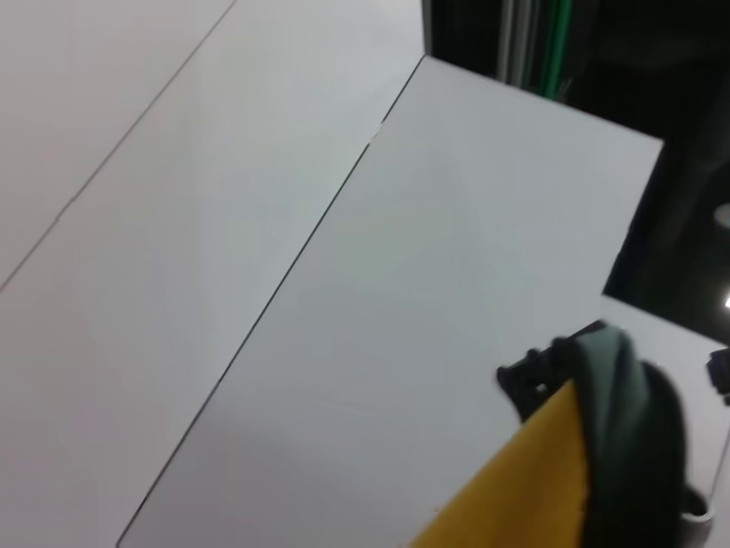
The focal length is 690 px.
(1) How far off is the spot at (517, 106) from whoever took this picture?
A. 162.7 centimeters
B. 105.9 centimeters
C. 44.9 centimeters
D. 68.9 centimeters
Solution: B
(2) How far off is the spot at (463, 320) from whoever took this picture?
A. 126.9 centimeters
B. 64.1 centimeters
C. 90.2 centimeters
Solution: C
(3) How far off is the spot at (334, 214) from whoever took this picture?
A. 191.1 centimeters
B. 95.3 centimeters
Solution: B
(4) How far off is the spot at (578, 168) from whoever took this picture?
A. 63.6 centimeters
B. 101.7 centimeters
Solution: B
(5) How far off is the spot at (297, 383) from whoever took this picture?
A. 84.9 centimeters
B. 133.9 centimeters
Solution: A
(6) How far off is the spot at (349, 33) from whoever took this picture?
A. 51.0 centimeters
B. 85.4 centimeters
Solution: B
